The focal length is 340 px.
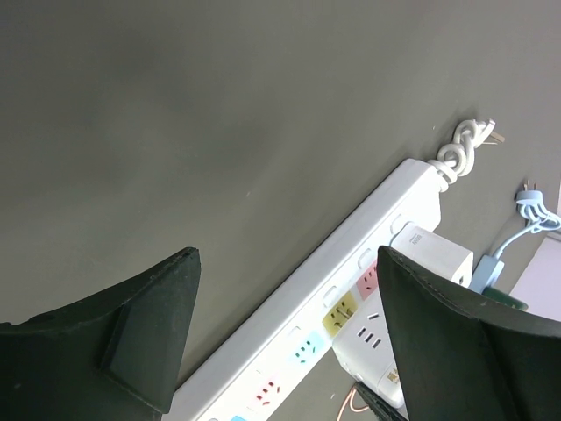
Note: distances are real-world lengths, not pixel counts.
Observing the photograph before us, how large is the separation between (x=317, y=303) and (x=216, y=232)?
98mm

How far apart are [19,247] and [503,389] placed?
178mm

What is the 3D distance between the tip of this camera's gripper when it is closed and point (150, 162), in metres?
0.082

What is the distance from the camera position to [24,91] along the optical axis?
12.9 centimetres

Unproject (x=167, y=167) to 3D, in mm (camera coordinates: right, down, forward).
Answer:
(-60, -22, 175)

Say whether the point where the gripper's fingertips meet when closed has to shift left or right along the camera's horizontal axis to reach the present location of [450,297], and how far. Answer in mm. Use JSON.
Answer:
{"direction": "right", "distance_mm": 42}

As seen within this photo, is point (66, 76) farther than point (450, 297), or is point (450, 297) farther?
point (66, 76)

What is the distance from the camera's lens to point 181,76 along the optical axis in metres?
0.162

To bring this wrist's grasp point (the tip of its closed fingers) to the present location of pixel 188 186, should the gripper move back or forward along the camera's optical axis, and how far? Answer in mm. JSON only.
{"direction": "forward", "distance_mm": 37}

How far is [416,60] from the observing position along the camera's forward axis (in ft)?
0.881

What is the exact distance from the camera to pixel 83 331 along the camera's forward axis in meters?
0.067

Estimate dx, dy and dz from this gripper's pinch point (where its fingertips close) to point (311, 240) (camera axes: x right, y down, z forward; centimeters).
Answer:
(2.0, 0.4, 12.1)

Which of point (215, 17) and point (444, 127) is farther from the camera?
point (444, 127)

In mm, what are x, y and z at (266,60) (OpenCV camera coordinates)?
(-10, -82, 187)

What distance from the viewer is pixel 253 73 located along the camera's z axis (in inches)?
7.29

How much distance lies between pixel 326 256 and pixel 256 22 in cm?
16.7

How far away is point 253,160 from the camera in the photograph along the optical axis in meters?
0.207

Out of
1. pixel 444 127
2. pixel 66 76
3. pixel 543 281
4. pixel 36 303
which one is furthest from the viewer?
pixel 543 281

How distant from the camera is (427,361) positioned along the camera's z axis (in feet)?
0.304

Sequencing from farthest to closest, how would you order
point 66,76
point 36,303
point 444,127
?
point 444,127 > point 36,303 > point 66,76

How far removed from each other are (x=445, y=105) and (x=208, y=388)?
1.025 feet

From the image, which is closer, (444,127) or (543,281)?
(444,127)

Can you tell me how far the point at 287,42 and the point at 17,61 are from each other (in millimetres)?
126

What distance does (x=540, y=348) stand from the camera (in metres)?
0.050

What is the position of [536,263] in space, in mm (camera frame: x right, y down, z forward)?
(665, 139, 896)

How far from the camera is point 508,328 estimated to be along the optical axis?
2.45 inches
